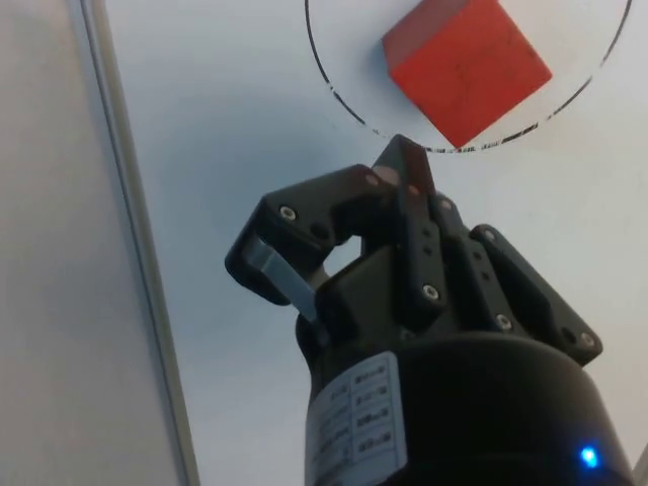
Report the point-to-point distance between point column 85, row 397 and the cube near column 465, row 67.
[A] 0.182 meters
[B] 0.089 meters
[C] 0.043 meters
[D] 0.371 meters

[D]

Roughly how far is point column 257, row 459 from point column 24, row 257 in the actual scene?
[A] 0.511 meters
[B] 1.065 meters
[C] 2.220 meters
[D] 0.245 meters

[D]

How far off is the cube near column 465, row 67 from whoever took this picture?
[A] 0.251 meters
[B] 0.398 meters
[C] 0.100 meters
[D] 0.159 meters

[A]

